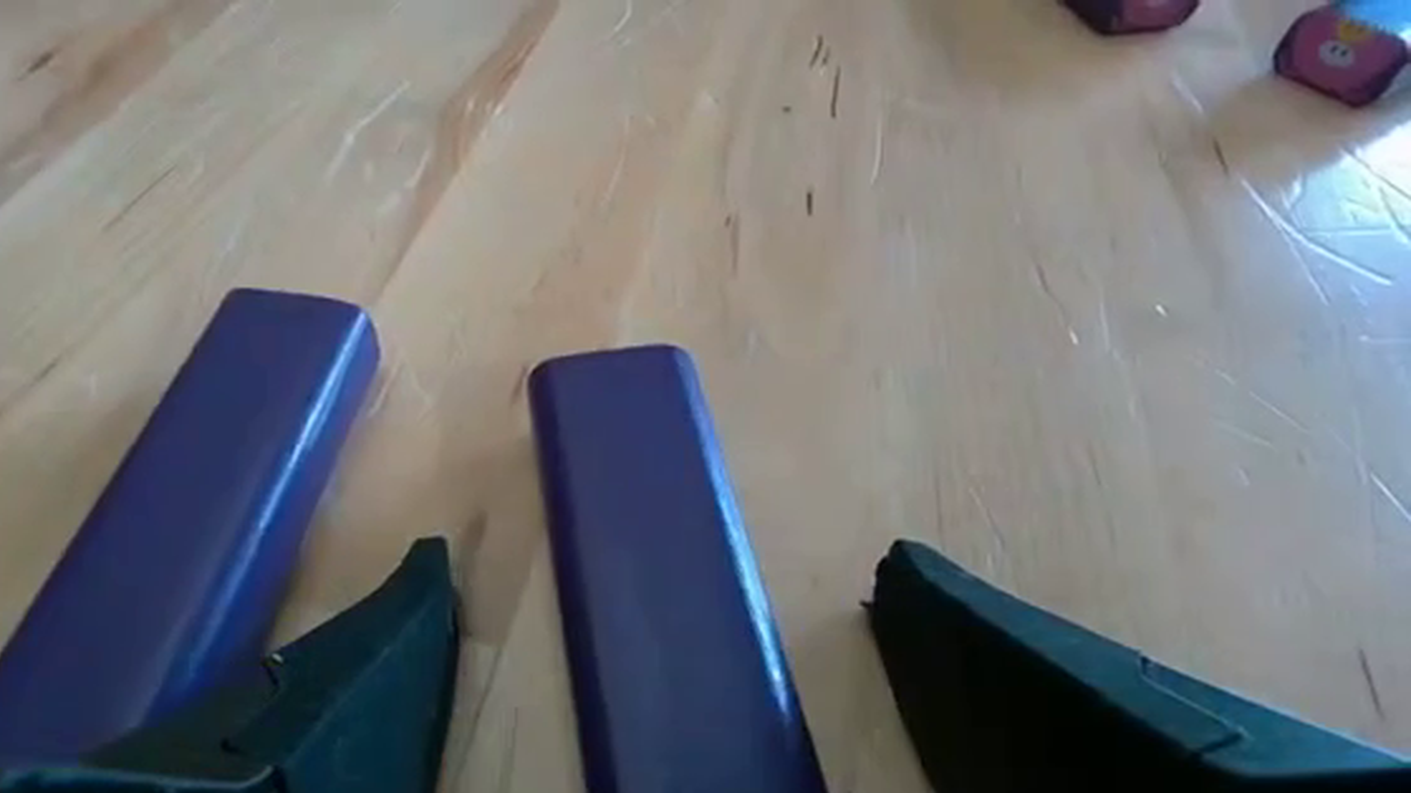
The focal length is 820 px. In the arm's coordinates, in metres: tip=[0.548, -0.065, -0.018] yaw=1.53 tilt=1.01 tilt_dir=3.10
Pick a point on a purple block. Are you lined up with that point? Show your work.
Purple block: pixel (665, 607)
Going straight down, the gripper lands at: (685, 596)
Gap right in the image ≈ -0.004 m
Gap up in the image ≈ -0.008 m
Image right, in the arm's axes = (cos(yaw), sin(yaw)) = (cos(1.53), sin(1.53)) = (0.041, 0.999)
Image up, in the arm's axes = (-sin(yaw), cos(yaw)) = (-0.999, 0.041)
Move = gap right · image right + gap up · image up = -0.004 · (0.041, 0.999) + (-0.008) · (-0.999, 0.041) = (0.008, -0.004) m
Target = tip + move = (0.548, -0.065) + (0.008, -0.004) = (0.556, -0.069) m
Distance to move = √(0.008² + (-0.004)²) = 0.009 m
Lined up (within 0.02 m)? 0.009 < 0.02, so yes
